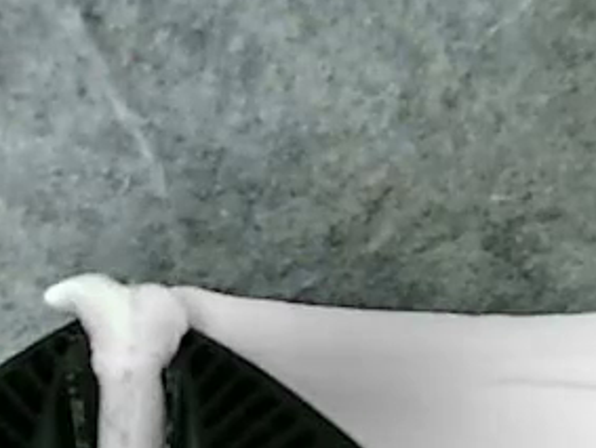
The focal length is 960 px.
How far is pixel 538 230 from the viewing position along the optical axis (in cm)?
13.0

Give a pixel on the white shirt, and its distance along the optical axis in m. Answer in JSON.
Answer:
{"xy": [533, 432], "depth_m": 0.132}

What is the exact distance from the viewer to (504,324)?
0.427 ft

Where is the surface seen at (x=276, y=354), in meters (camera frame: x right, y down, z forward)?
(-0.003, 0.017, 0.126)

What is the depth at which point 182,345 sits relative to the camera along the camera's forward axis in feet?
0.394

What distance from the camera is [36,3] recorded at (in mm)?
107

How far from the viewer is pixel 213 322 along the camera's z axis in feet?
0.410

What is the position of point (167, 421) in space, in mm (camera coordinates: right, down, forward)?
(-16, 25, 120)

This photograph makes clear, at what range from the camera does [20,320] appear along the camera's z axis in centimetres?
12.0

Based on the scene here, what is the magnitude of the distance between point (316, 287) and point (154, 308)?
0.071 ft

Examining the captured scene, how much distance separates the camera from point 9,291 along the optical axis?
119 mm

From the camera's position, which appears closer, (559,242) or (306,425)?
(306,425)

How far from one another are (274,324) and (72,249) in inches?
1.11

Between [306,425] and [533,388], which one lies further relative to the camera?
[533,388]

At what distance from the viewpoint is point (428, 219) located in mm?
127

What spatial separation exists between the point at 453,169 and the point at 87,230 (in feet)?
0.154
